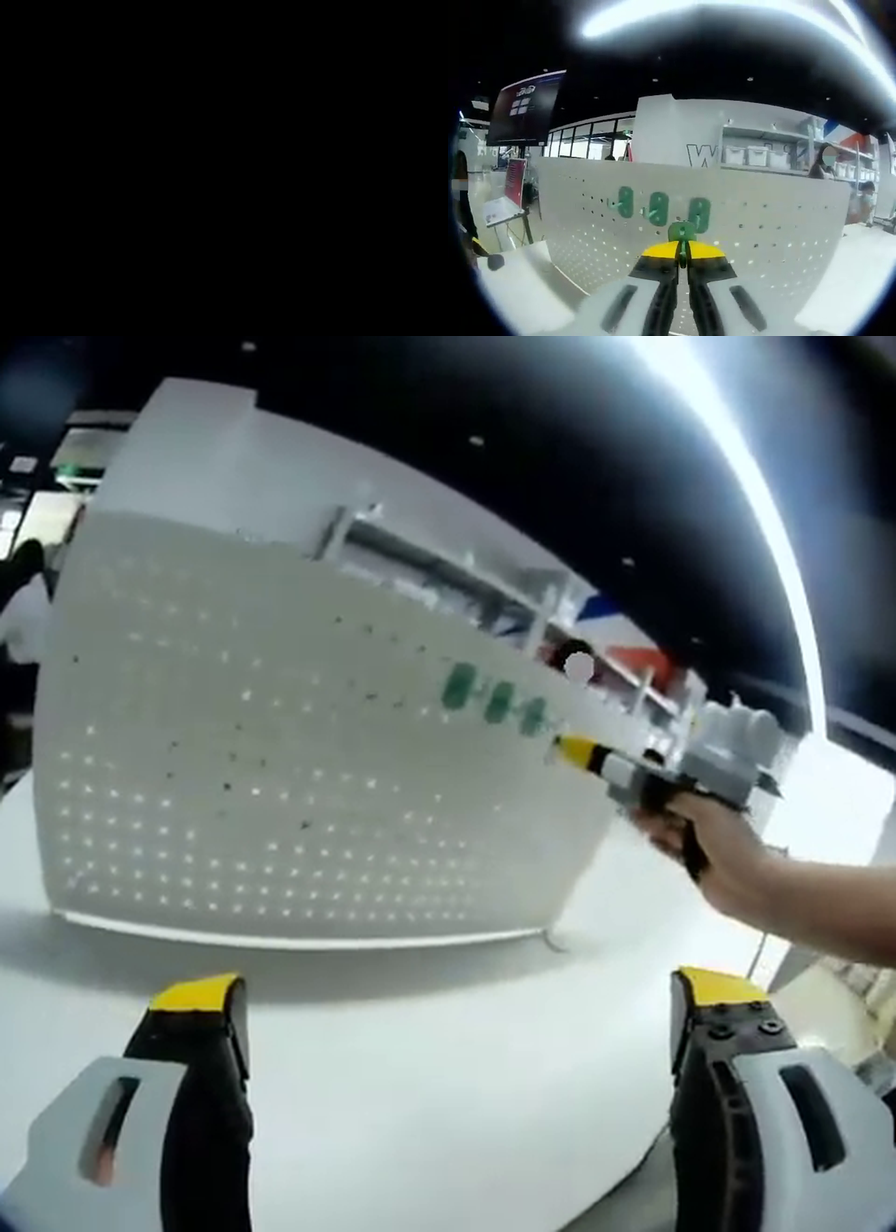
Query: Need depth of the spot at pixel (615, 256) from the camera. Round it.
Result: 0.2 m.
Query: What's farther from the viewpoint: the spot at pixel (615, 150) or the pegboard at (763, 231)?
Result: The spot at pixel (615, 150).
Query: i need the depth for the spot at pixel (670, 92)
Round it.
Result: 2.7 m.
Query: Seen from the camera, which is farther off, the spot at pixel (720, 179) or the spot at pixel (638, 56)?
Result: The spot at pixel (638, 56).
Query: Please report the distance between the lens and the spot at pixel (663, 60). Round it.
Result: 1.8 m.
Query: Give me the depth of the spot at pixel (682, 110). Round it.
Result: 2.8 m.
